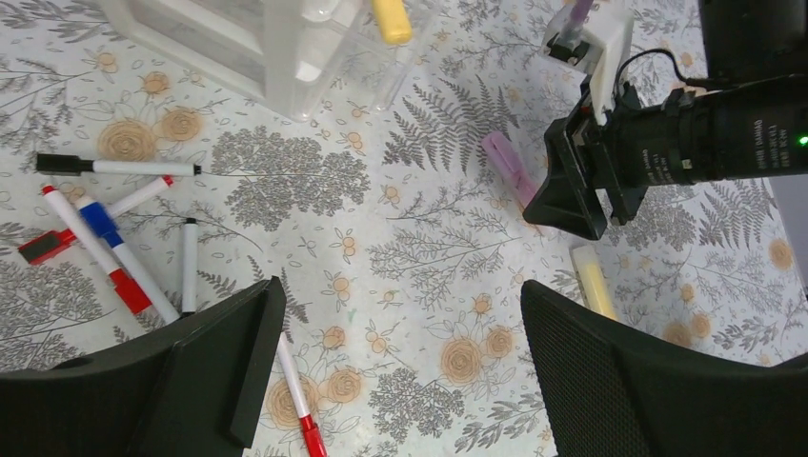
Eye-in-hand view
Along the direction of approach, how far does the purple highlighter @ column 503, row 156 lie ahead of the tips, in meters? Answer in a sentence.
The purple highlighter @ column 503, row 156 lies ahead of the gripper tips, along the gripper axis, by 0.23 m.

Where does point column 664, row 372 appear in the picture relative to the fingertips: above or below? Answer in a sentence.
Point column 664, row 372 appears below the fingertips in the picture.

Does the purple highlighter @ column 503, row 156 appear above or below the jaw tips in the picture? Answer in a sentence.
The purple highlighter @ column 503, row 156 appears above the jaw tips in the picture.

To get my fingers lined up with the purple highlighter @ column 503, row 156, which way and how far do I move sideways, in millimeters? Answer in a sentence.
Relative to the jaws, the side-to-side position of the purple highlighter @ column 503, row 156 is 97 mm right.

